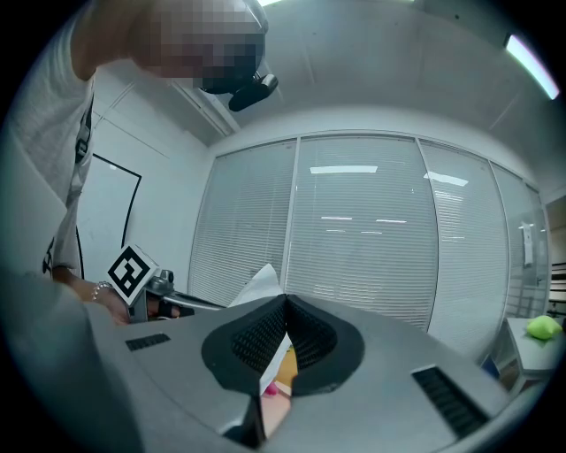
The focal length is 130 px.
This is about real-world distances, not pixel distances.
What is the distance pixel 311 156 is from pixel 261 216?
72.0 cm

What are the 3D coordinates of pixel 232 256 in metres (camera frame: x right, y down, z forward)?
(-0.492, 0.310, 1.207)

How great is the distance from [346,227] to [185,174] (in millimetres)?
2047

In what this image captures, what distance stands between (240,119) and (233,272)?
221.8 cm

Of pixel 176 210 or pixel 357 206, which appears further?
pixel 176 210

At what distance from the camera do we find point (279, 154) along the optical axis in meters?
1.294

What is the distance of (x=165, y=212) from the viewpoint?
1314 millimetres

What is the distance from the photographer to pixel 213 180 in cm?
158.6

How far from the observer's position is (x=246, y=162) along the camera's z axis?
1.439 meters

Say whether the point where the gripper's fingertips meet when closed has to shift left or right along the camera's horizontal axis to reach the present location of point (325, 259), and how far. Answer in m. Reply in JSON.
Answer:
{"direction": "right", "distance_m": 0.303}

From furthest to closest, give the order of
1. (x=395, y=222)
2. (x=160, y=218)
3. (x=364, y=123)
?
(x=160, y=218) > (x=364, y=123) > (x=395, y=222)

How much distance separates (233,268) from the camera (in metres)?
1.169

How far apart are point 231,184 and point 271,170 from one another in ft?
1.705

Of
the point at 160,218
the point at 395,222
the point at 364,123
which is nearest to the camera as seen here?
the point at 395,222

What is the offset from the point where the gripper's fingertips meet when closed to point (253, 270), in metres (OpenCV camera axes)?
(-0.254, 0.348, 0.991)

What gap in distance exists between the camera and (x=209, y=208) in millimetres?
1489

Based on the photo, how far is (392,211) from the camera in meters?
0.794

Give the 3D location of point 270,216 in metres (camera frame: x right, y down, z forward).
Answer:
(-0.119, -0.064, 1.162)

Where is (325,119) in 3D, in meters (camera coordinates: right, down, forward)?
(0.454, -1.119, 1.195)

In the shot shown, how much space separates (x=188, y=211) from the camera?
5.133 ft

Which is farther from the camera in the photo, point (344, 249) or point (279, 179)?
point (279, 179)

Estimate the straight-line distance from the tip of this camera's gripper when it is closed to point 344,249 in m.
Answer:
0.883

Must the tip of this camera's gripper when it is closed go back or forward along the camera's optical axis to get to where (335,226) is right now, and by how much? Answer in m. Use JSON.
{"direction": "forward", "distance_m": 0.823}

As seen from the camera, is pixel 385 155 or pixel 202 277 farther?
pixel 202 277

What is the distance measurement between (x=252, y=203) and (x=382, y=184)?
3.706ft

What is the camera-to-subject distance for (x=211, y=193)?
60.53 inches

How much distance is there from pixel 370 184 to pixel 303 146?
2.359 ft
